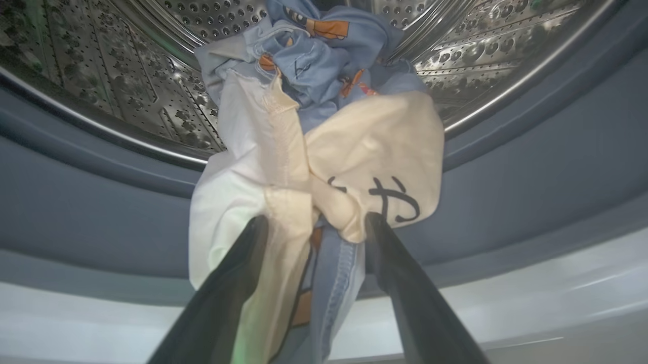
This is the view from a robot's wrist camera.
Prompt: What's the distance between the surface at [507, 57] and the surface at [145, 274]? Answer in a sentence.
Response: Between the surface at [507, 57] and the surface at [145, 274], the distance is 13.9 inches.

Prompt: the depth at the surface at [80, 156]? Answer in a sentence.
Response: The z-distance from the camera to the surface at [80, 156] is 4.7 inches.

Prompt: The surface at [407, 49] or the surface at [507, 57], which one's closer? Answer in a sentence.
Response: In the depth comparison of the surface at [507, 57] and the surface at [407, 49], the closer one is the surface at [507, 57].

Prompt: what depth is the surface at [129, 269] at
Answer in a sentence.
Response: The surface at [129, 269] appears at a camera distance of 3.9 inches.

